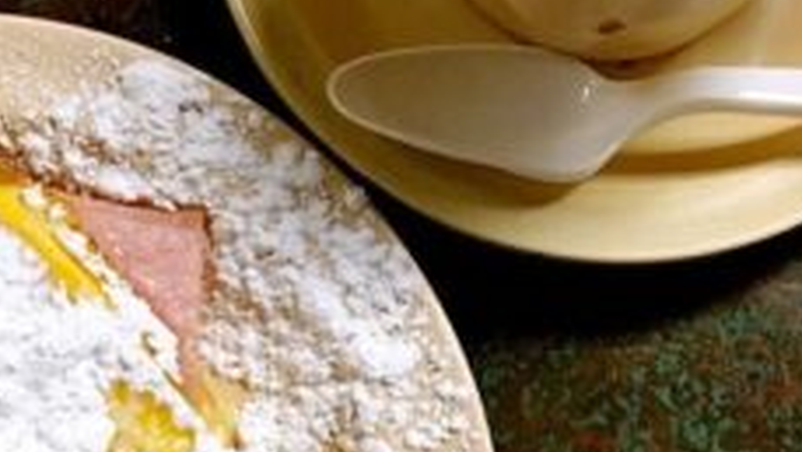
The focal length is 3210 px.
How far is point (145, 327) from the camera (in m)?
0.56
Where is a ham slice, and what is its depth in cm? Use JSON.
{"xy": [155, 261], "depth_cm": 56.2}
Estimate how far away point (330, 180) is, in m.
0.56
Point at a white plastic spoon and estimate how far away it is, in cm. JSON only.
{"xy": [607, 110], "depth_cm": 55.6}
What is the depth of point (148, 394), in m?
0.55
